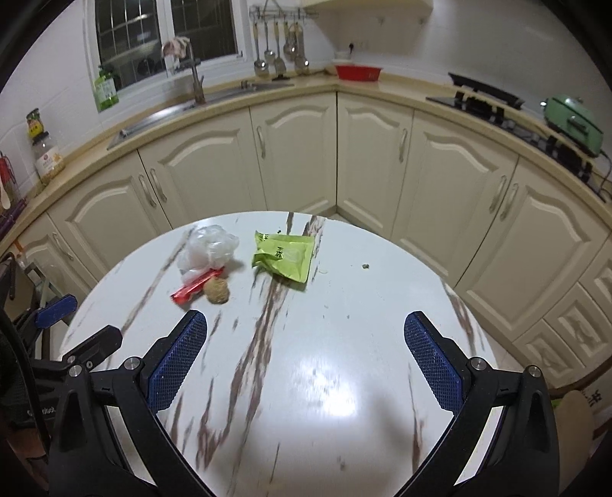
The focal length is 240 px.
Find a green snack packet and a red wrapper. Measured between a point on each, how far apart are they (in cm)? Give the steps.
Green snack packet: pixel (285, 256), depth ≈ 25.9 cm
Red wrapper: pixel (195, 287), depth ≈ 24.4 cm
Gap in the image plane ≈ 10.8 cm
Depth gap = 25.9 − 24.4 = 1.5 cm
Total distance = √(gap in the image plane² + depth gap²) = √(10.8² + 1.5²) = 10.9 cm
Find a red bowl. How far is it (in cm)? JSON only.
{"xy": [358, 72], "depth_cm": 90.3}
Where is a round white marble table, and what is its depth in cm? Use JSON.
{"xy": [344, 344], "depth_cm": 20.3}
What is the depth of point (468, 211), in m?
0.68
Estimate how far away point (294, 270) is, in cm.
25.1
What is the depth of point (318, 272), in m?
0.27
